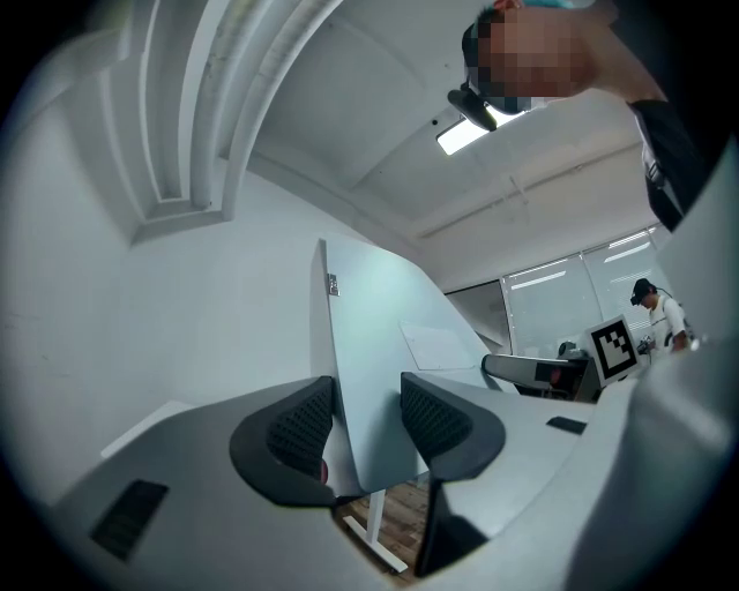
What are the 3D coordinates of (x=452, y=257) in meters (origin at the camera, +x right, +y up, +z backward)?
(1.269, 0.539, -2.512)

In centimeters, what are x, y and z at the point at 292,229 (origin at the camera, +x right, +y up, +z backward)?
(-57.9, 48.1, -120.8)

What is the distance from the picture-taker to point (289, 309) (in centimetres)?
107.5

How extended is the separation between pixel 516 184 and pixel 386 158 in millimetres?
1753

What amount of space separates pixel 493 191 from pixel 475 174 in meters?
0.38

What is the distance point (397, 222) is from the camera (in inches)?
97.71

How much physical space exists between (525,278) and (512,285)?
0.18 m

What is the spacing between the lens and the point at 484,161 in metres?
1.56

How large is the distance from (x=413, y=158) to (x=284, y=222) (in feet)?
5.43

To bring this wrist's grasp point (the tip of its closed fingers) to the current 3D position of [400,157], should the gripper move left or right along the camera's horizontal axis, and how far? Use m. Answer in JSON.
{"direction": "right", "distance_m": 0.348}

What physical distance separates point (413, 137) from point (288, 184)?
140.7 centimetres

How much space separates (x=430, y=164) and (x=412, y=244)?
1231 mm

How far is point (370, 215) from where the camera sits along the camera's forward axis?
2.11m

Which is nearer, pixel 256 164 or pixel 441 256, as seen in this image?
pixel 256 164

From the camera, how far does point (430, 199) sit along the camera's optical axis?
224.7cm

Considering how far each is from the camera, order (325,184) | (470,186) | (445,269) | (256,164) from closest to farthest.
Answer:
(256,164) < (325,184) < (470,186) < (445,269)

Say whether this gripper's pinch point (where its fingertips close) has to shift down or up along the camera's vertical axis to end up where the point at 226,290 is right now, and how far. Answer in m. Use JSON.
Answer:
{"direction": "up", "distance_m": 0.068}

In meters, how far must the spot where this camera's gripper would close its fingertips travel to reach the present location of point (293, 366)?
1.10

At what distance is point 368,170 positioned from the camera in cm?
178.9

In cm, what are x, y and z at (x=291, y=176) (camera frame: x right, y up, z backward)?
(-76.5, 114.8, -143.8)

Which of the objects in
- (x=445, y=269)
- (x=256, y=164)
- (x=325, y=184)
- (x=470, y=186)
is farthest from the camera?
(x=445, y=269)

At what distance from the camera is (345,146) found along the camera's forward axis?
155.2 cm

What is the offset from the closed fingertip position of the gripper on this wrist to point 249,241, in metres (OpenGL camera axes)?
(-0.779, 0.383, -0.863)

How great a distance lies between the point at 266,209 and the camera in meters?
1.08

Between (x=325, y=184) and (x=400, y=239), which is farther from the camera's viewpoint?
(x=400, y=239)

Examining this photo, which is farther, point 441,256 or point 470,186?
point 441,256

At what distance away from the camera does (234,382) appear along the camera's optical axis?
0.75 metres
